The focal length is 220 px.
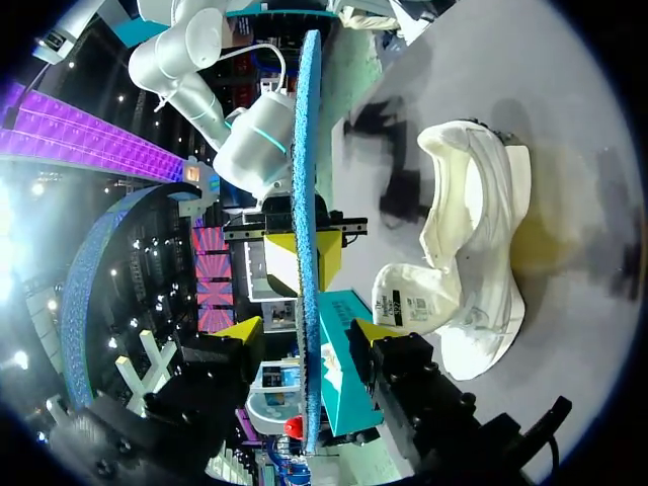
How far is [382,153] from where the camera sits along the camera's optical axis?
0.454 m

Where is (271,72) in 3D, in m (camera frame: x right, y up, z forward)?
(-1.174, 4.468, 4.245)

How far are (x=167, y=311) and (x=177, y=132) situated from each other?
5.939 meters

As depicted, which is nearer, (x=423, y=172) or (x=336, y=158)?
(x=423, y=172)

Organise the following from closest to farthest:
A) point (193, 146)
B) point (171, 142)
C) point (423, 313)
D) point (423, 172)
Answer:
point (423, 313)
point (423, 172)
point (171, 142)
point (193, 146)

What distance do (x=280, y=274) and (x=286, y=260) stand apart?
12mm

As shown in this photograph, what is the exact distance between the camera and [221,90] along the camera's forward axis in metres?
4.963

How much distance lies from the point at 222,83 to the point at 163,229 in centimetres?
495.5

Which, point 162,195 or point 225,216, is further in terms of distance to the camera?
point 225,216

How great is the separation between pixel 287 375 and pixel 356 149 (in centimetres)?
673.0

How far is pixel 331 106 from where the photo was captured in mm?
3224

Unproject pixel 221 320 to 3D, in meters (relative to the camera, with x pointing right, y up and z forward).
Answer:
(-3.592, -2.950, 7.153)

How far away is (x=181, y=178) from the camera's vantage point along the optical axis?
19.229 ft

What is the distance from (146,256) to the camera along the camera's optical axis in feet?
15.292

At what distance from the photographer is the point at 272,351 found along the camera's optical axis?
24.502 feet

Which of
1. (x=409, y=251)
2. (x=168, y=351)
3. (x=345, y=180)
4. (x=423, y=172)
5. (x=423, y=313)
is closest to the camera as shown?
(x=423, y=313)

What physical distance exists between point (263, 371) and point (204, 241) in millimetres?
4694

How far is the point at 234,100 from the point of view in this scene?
516.0 cm

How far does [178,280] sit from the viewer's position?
20.415 ft

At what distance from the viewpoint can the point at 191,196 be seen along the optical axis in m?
6.059

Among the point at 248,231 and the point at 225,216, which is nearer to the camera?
the point at 248,231

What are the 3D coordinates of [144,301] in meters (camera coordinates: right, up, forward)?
(-4.845, -1.660, 4.422)

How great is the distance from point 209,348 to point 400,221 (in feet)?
1.342
